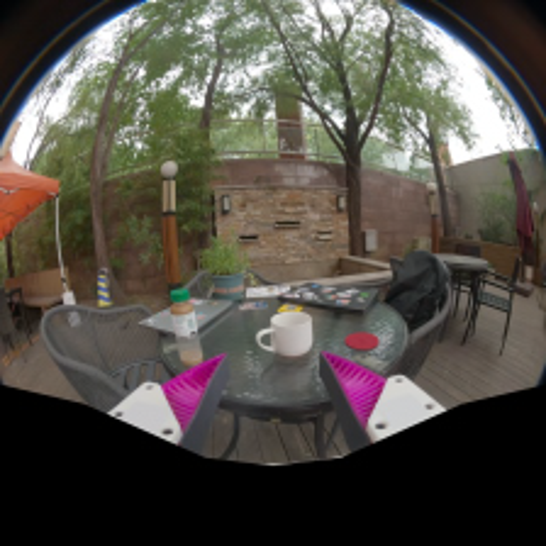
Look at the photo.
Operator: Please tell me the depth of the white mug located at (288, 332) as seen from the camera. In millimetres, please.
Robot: approx. 422 millimetres
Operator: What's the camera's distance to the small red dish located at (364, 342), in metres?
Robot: approx. 0.468 metres
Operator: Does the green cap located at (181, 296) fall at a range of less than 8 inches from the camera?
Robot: no
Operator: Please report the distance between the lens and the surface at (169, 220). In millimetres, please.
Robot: approx. 2250 millimetres
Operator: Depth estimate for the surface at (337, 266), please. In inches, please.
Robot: approx. 167.0 inches
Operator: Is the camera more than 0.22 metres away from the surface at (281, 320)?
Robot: yes
